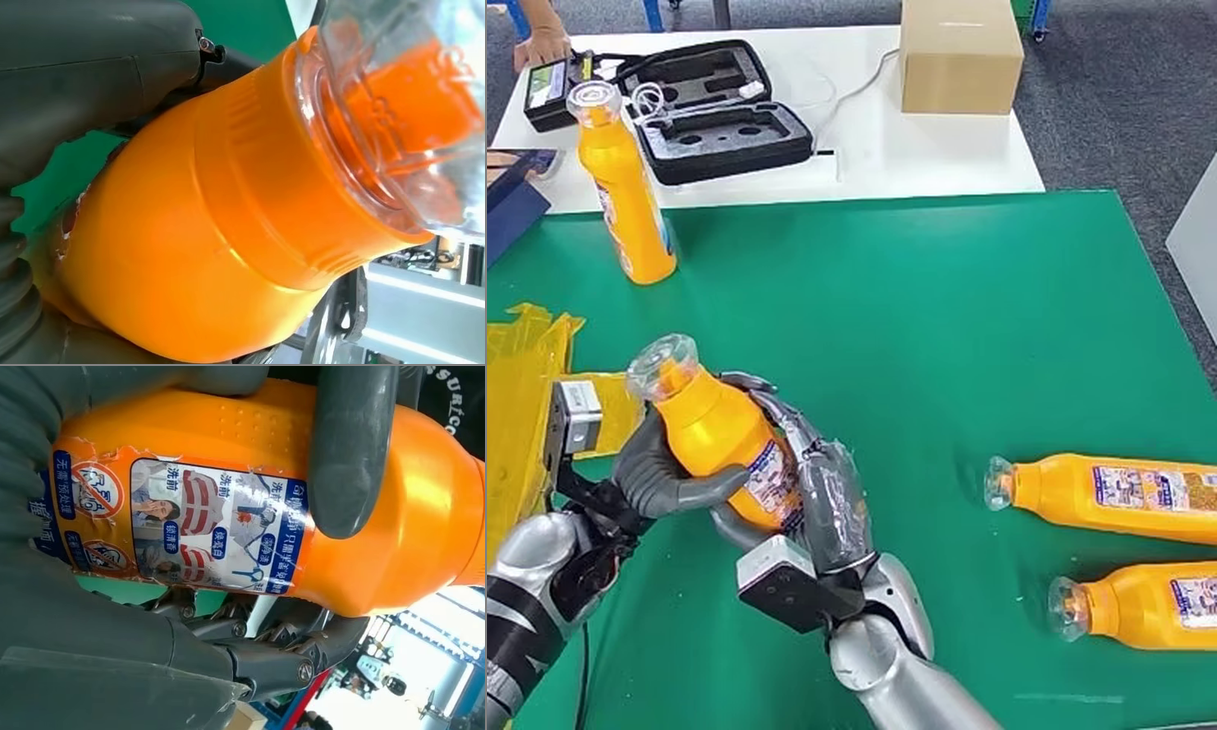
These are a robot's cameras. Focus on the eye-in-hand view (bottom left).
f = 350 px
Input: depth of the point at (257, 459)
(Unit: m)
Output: 0.125 meters
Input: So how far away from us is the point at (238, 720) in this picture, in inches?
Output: 34.7 inches
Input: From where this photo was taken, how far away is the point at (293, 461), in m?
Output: 0.125 meters
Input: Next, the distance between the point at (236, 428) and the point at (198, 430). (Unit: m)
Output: 0.013 meters
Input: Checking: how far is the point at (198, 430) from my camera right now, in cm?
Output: 12.5 centimeters
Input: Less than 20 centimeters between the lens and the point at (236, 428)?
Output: yep
